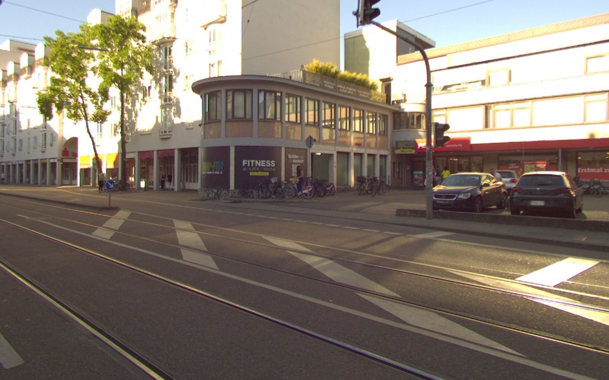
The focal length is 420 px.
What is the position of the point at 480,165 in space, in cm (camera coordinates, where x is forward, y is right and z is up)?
(2971, 1191, 167)

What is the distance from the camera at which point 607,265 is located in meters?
10.7

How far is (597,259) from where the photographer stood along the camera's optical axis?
445 inches

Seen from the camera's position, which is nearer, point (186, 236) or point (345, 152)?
point (186, 236)

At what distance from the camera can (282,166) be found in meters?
23.7

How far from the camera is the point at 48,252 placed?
11717 millimetres

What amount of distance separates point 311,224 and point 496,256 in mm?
10248

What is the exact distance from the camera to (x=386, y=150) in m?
33.2

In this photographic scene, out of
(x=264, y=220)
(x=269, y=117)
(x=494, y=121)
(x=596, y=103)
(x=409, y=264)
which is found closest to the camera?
(x=409, y=264)

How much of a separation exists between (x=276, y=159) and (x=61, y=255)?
13.6 m

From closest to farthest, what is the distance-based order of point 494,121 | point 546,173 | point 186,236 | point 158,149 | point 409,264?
1. point 409,264
2. point 186,236
3. point 546,173
4. point 494,121
5. point 158,149

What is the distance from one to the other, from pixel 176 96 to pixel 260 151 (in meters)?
14.9

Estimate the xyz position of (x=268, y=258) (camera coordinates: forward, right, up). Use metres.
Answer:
(11.57, -0.98, -1.79)

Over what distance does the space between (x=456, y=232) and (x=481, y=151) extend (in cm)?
1897

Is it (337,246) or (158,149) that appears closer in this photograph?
(337,246)

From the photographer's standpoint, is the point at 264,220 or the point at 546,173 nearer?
the point at 264,220

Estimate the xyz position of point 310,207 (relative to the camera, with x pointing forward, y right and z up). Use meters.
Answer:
(22.31, 0.29, -0.89)

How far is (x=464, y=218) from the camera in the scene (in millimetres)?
14863

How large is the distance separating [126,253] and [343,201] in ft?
62.5

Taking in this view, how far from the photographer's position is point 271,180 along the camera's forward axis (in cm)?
2332

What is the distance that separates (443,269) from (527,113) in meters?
23.7

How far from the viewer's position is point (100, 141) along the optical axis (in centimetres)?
3610

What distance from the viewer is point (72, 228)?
18.4 meters
